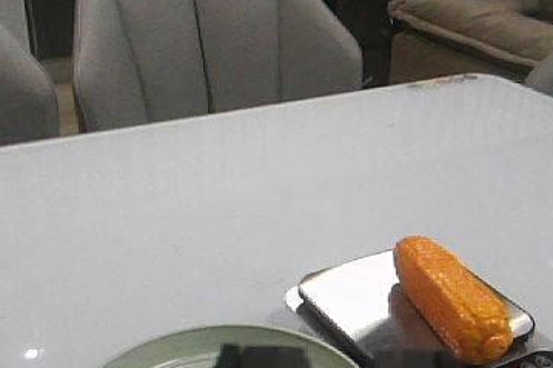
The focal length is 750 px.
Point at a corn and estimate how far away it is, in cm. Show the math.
Location: (467, 314)
Edges: (426, 319), (474, 276)
Span in the image = sqrt((474 - 426)^2 + (319 - 276)^2) = 64 px
Real span: about 4.5 cm
Depth = focal length * real span / span in the image = 750 * 4.5 / 64 = 52.7 cm
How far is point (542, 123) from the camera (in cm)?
103.6
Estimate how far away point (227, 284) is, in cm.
64.3
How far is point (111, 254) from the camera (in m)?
0.675
